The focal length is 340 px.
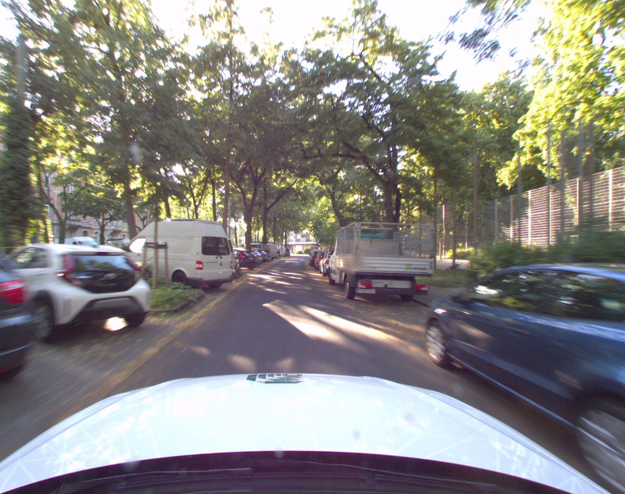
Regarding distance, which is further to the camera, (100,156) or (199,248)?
(199,248)

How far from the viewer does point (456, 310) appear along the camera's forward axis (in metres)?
4.31

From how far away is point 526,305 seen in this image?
10.6 feet

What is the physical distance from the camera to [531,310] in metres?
3.21

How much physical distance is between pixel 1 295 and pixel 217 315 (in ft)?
15.7

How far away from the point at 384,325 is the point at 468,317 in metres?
3.13

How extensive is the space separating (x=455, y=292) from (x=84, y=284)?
5.33m

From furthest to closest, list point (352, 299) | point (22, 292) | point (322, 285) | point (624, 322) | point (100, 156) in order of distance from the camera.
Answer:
point (322, 285) > point (352, 299) > point (100, 156) > point (22, 292) > point (624, 322)

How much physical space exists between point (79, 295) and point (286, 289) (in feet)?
27.0

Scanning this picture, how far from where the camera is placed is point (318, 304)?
9.21 metres

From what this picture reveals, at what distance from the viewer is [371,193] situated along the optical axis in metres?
26.0

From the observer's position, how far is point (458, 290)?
166 inches

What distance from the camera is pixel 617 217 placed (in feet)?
28.7

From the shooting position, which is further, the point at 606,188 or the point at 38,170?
the point at 606,188

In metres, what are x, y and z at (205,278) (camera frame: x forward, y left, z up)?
(10.93, 3.61, -1.04)

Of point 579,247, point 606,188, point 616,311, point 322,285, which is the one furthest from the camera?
point 606,188

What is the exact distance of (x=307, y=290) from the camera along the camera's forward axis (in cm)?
1243

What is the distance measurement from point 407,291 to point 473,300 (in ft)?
17.9

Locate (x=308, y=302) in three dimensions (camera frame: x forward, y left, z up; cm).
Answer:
(958, 19, -153)

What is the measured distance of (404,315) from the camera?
27.3ft

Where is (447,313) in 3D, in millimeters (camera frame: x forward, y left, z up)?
(4520, -1645, -824)

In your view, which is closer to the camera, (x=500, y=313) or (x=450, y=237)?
(x=500, y=313)

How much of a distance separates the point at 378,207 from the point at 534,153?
17409 mm
